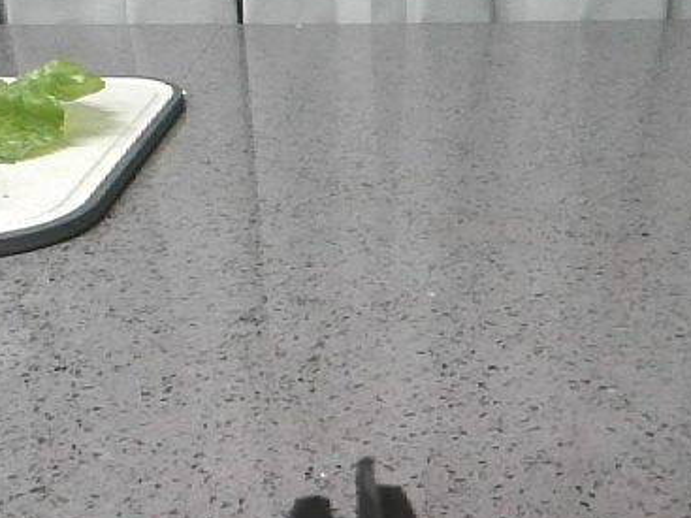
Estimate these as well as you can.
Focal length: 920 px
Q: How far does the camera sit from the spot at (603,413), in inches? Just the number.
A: 10
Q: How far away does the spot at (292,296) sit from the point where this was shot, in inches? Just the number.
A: 13
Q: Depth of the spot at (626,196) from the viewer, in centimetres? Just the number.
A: 41
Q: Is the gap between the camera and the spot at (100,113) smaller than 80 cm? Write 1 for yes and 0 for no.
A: 1
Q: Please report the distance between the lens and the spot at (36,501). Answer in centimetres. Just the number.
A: 23
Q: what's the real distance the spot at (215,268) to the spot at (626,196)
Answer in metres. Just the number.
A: 0.19
